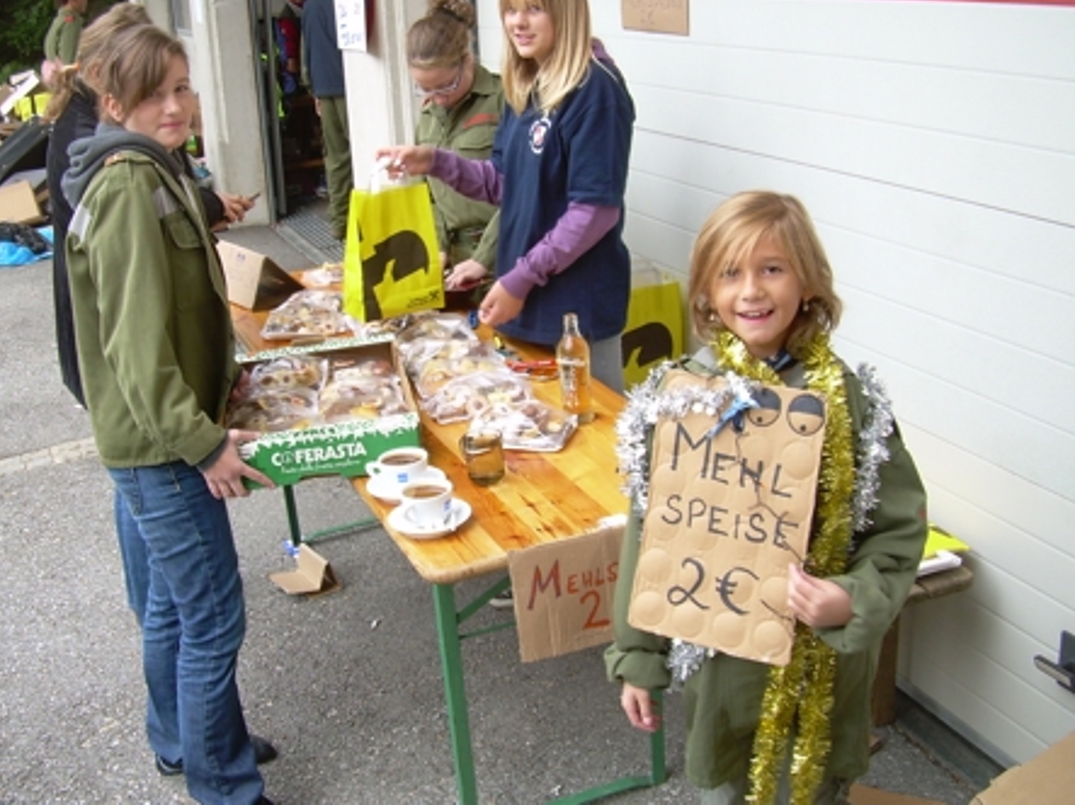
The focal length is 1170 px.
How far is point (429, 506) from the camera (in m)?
2.514
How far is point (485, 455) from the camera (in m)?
2.705
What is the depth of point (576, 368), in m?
3.004
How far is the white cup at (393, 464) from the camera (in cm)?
267.5
